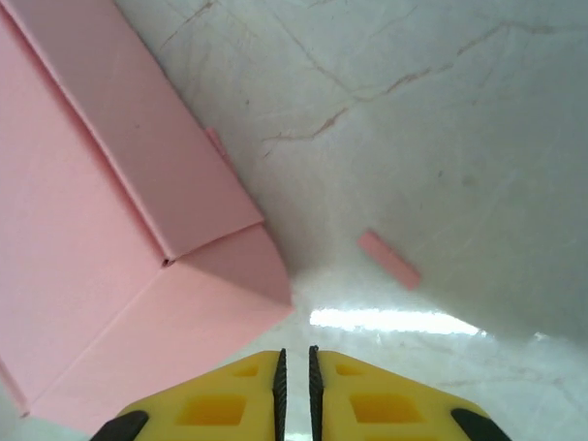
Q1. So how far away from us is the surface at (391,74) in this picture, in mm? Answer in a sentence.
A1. The distance from the camera to the surface at (391,74) is 96 mm.

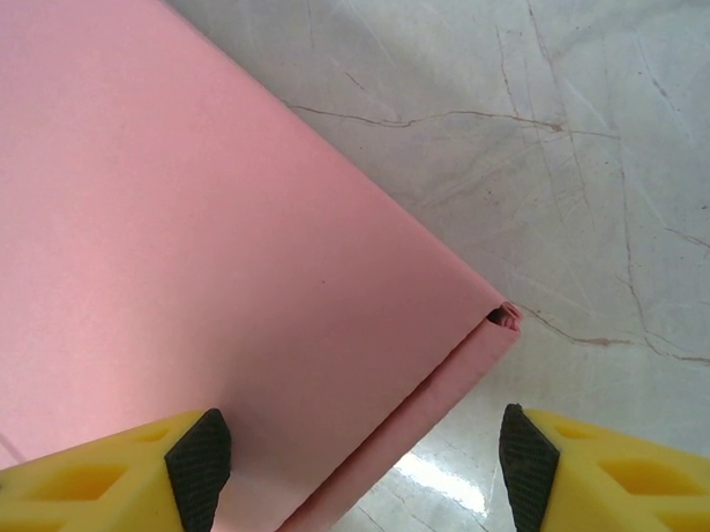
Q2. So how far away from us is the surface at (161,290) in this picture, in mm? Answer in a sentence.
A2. The distance from the camera to the surface at (161,290) is 91 mm.

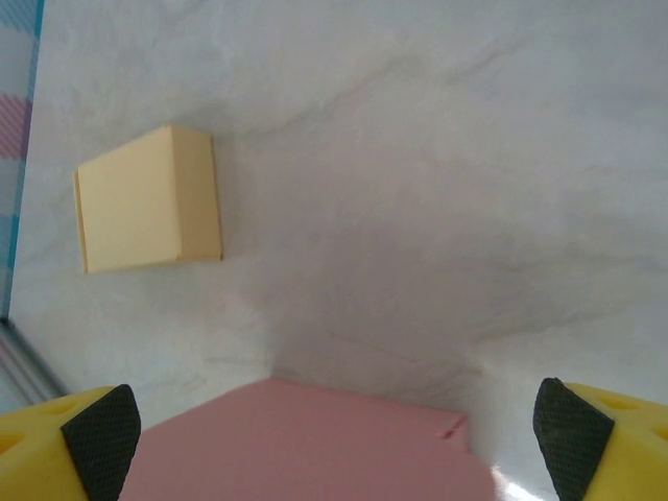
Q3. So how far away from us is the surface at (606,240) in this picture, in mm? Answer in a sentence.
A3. The distance from the camera to the surface at (606,240) is 191 mm.

